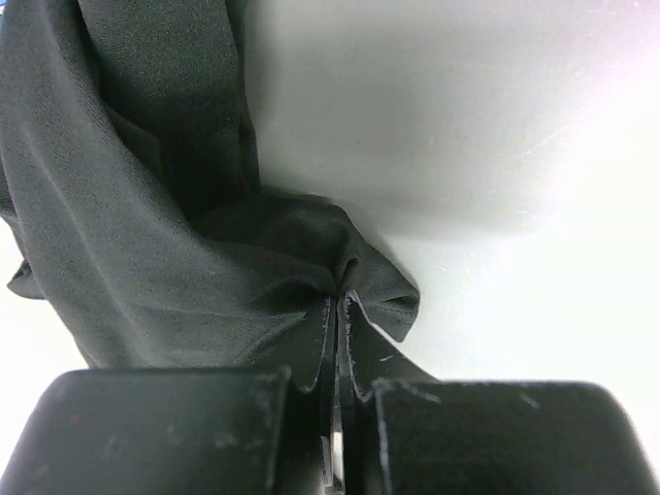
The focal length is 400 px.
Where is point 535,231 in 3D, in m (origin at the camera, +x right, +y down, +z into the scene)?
(0.066, -0.005, 0.131)

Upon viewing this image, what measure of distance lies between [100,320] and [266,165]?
0.334 ft

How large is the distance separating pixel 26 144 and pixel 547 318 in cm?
19.7

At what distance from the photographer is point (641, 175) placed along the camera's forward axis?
0.108 m

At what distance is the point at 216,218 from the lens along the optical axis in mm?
149

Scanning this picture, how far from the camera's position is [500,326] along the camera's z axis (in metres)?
0.160

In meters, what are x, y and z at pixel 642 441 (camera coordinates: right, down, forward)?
(0.126, 0.079, 0.163)

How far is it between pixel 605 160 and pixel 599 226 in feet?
0.071

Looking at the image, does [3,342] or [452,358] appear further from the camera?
[3,342]

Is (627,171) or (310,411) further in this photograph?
(627,171)

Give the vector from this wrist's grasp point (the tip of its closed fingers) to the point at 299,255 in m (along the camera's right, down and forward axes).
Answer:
(-0.014, -0.017, -0.001)

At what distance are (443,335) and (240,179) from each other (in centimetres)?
10.9

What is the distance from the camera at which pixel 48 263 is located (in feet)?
0.541

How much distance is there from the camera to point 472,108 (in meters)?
0.117

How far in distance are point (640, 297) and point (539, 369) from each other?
0.052 metres

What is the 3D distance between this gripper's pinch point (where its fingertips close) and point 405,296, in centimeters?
3.4

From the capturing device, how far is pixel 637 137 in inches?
4.08

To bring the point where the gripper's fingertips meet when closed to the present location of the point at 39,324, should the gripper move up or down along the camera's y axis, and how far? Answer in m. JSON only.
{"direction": "down", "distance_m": 0.057}

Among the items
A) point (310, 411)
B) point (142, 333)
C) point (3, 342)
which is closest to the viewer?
point (310, 411)

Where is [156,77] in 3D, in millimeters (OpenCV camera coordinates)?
(-56, -54, 126)

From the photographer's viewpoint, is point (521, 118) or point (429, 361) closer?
point (521, 118)

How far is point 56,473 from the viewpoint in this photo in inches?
1.17

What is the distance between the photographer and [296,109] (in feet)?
0.470

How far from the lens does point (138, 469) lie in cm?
3.0

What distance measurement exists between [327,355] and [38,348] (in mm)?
445

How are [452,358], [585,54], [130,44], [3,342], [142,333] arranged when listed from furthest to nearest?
[3,342] > [452,358] > [142,333] > [130,44] > [585,54]

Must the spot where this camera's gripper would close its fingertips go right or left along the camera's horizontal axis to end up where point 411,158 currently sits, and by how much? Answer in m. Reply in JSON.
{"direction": "right", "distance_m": 0.025}
